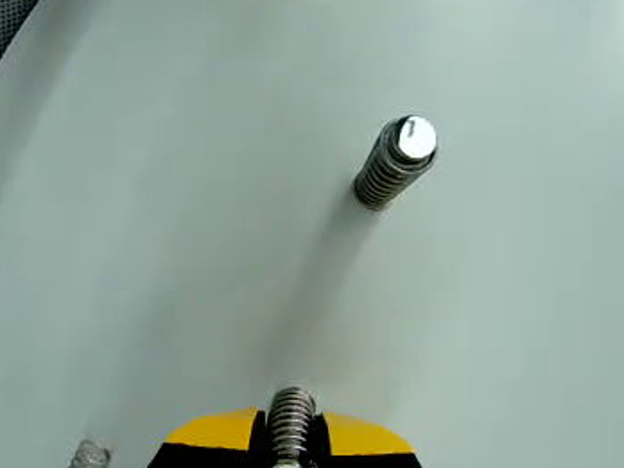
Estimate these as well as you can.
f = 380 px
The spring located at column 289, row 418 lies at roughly 10.5 cm from the camera.
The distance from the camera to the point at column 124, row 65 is 15.3 cm.
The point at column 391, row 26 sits 15.9 cm from the camera.
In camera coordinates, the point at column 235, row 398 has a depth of 13.8 cm.
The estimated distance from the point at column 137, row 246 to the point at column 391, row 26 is 15.1 cm.
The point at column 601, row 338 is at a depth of 14.4 cm.
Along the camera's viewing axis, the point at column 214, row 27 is 15.6 cm out.
